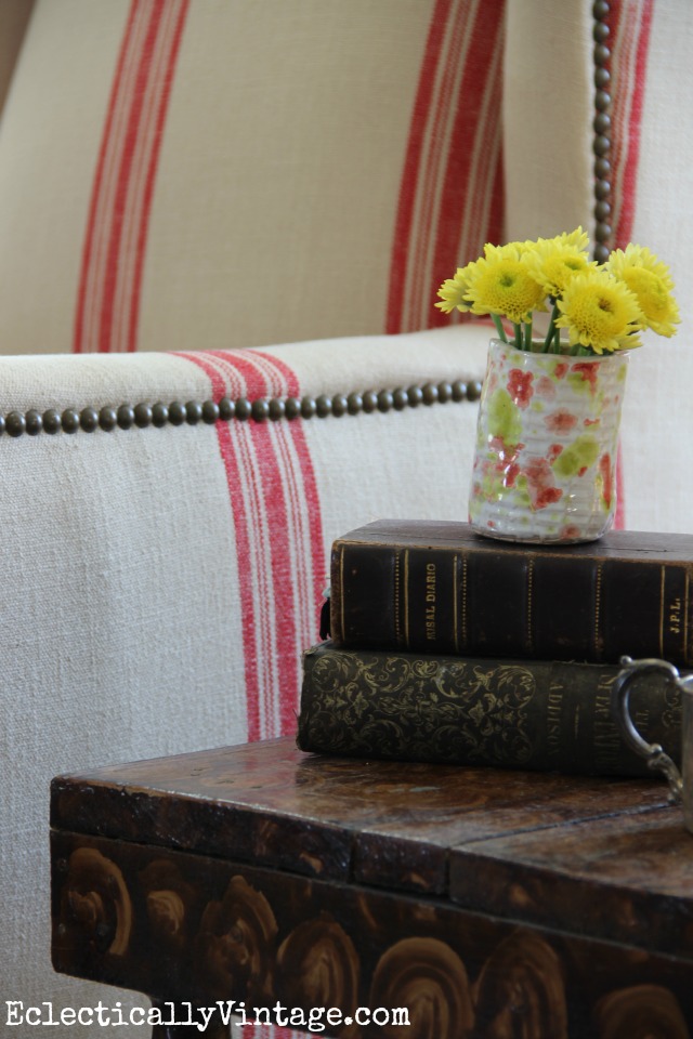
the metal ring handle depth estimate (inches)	37
